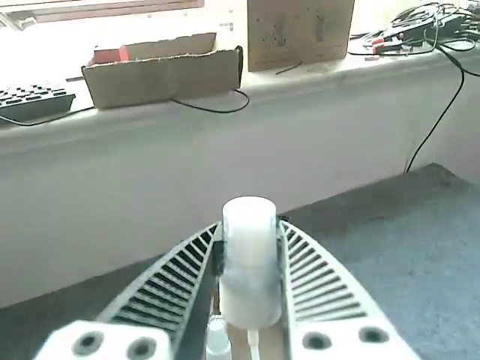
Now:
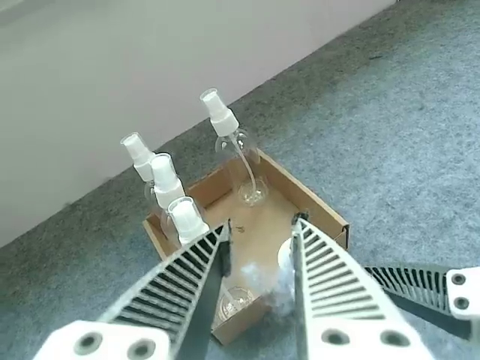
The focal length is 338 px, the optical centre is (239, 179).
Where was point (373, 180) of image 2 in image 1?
hidden
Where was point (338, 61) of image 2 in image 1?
[349, 211]
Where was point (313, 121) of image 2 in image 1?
hidden
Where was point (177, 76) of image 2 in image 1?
[220, 192]
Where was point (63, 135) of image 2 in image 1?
[119, 218]
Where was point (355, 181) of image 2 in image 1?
hidden
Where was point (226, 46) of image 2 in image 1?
[264, 179]
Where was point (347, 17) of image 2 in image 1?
[362, 177]
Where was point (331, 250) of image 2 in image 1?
on the gripper
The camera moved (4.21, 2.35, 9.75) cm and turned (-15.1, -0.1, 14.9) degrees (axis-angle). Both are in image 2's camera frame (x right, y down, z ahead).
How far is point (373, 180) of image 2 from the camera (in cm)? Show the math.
Match in image 1: hidden, so can't triangulate
Depth by eye ≈ 37.1 cm
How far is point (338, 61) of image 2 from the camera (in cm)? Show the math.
Match in image 1: (349, 211)
Lens distortion: small
With the camera's turn undone = (349, 211) rotated by (15.1, 0.1, -14.9) degrees = (345, 92)
Parallax in y = 92 − 61 = 31 px
Pixels from centre = 92 − 179 = -87 px
Depth = (focal length × move down − pixels from centre × move ahead) / parallax = (338 × 2.35 − (-87) × 9.75) / 31 = (794.3 − (-848.25)) / 31 = 1642.55 / 31 = 53.0 cm
